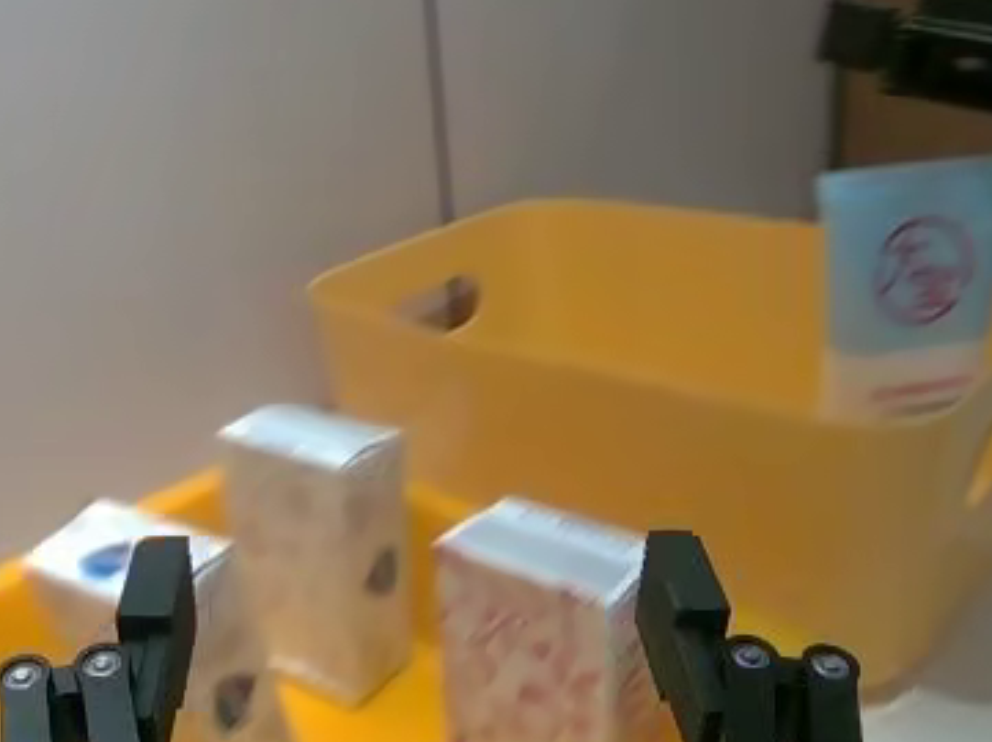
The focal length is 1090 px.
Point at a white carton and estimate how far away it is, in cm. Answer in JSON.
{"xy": [314, 476], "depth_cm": 37.8}
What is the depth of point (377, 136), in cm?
55.6
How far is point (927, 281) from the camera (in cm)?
38.4
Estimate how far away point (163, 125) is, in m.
0.470
